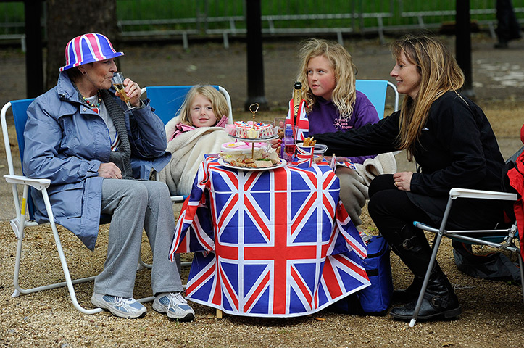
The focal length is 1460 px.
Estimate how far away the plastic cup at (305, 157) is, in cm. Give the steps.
Opposite edges: (303, 143), (303, 168)
True span ≈ 12.1 cm
Apparent span = 168 - 143 = 25 px
Depth = focal length · true span / apparent span = 1460 · 12.1 / 25 = 706.6 cm
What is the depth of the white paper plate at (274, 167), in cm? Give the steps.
Opposite edges: (218, 163), (286, 165)
True span ≈ 31.1 cm
Apparent span = √((286 - 218)² + (165 - 163)²) = 68 px
Depth = focal length · true span / apparent span = 1460 · 31.1 / 68 = 667.7 cm
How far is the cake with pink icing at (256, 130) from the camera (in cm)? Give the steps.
Opposite edges: (235, 130), (274, 130)
True span ≈ 18.4 cm
Apparent span = 274 - 235 = 39 px
Depth = focal length · true span / apparent span = 1460 · 18.4 / 39 = 688.8 cm
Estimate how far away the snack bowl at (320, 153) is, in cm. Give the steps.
Opposite edges: (323, 144), (315, 163)
True span ≈ 10.0 cm
Apparent span = √((323 - 315)² + (163 - 144)²) = 21 px
Depth = focal length · true span / apparent span = 1460 · 10.0 / 21 = 695.2 cm
